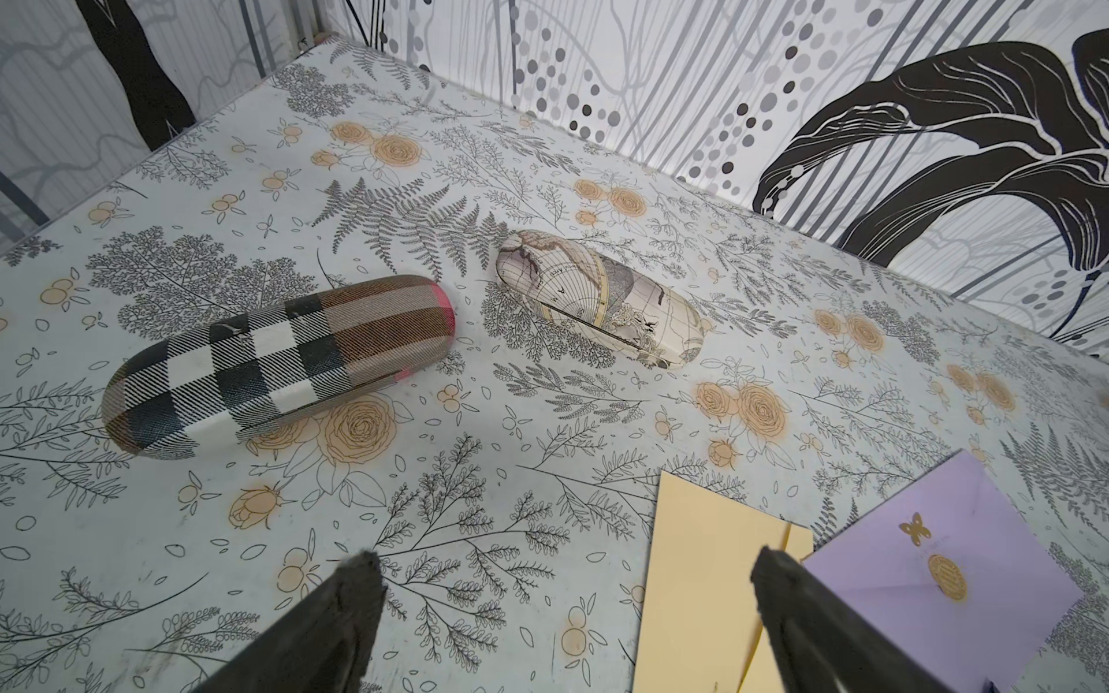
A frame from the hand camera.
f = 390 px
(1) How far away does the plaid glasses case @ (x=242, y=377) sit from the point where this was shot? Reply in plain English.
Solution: About 18.2 centimeters from the camera.
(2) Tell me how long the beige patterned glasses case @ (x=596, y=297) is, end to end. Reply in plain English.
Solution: About 15.5 centimeters.
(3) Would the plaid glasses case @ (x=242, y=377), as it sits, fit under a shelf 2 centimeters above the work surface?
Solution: no
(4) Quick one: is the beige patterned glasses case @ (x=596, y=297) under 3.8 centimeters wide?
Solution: no
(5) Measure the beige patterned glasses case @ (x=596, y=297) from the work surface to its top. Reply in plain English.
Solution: It stands 4.0 centimeters high.
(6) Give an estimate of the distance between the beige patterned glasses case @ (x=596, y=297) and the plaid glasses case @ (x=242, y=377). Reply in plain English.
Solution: It's about 19.6 centimeters.
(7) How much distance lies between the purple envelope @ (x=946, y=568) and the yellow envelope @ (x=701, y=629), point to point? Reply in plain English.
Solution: Around 20.2 centimeters.
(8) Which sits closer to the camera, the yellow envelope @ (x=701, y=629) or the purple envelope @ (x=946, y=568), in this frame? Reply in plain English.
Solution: The yellow envelope is closer.
